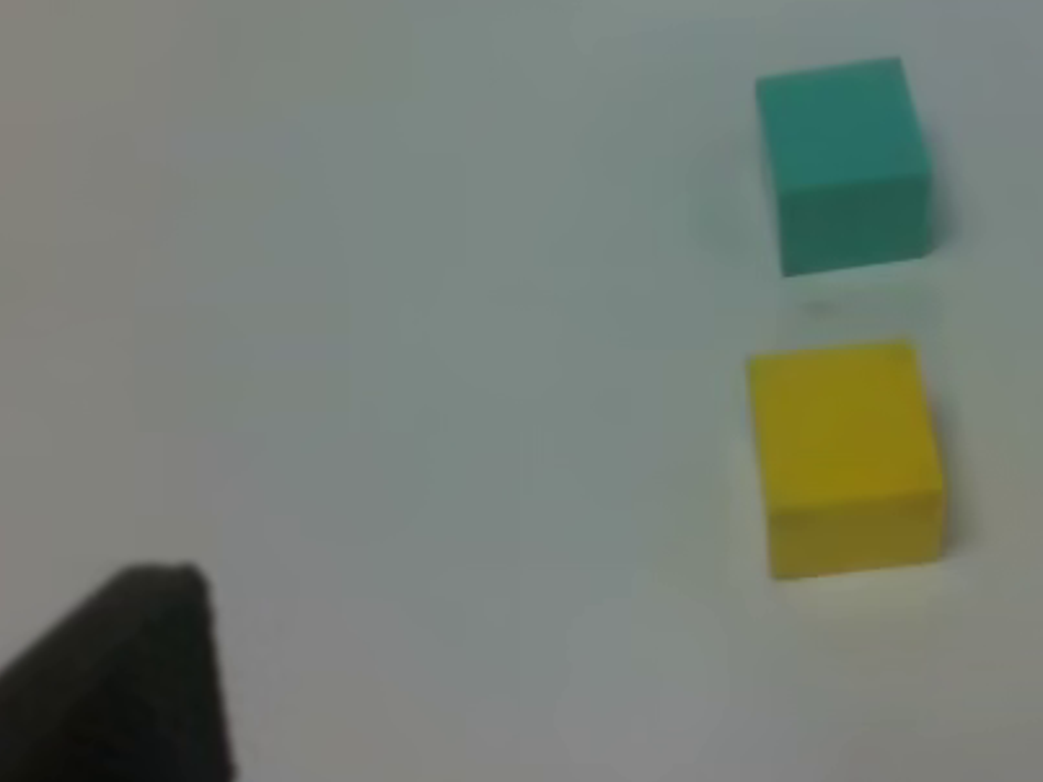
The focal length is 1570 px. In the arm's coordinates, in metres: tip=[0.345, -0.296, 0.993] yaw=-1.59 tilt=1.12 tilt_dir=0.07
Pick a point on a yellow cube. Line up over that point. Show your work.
Yellow cube: at (847, 444)
Spot straight below the gripper: below the image
Error right in the image ≈ 0.016 m
Error up in the image ≈ 0.131 m
Image right, in the arm's axes = (cos(yaw), sin(yaw)) = (cos(-1.59), sin(-1.59)) = (-0.019, -1.000)
Image up, in the arm's axes = (-sin(yaw), cos(yaw)) = (1.000, -0.019)
Move = error right · image right + error up · image up = 0.016 · (-0.019, -1.000) + 0.131 · (1.000, -0.019) = (0.131, -0.018) m
Goal = tip + move = (0.345, -0.296) + (0.131, -0.018) = (0.476, -0.314) m
Distance to move = √(0.131² + (-0.018)²) = 0.132 m
Lined up before moving (within 0.02 m)? 0.132 ≥ 0.02, so no
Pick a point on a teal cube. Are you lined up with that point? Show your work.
Teal cube: at (847, 148)
Spot straight below the gripper: below the image
Error right in the image ≈ 0.026 m
Error up in the image ≈ 0.209 m
Image right, in the arm's axes = (cos(yaw), sin(yaw)) = (cos(-1.59), sin(-1.59)) = (-0.019, -1.000)
Image up, in the arm's axes = (-sin(yaw), cos(yaw)) = (1.000, -0.019)
Move = error right · image right + error up · image up = 0.026 · (-0.019, -1.000) + 0.209 · (1.000, -0.019) = (0.209, -0.030) m
Goal = tip + move = (0.345, -0.296) + (0.209, -0.030) = (0.554, -0.326) m
Distance to move = √(0.209² + (-0.030)²) = 0.211 m
Lined up (within 0.02 m)? 0.211 ≥ 0.02, so no
